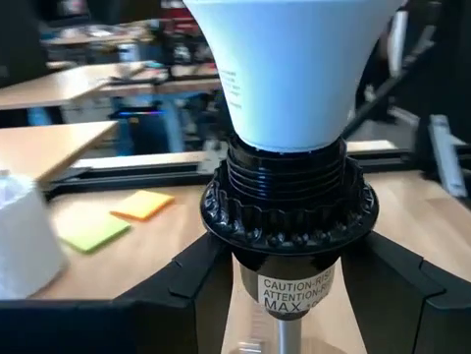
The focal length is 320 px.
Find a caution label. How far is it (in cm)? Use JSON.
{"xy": [287, 296], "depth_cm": 9.6}
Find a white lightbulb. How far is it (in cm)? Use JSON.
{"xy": [292, 45], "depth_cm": 6.2}
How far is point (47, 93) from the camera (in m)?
2.016
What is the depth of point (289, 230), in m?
0.082
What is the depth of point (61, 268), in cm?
41.7
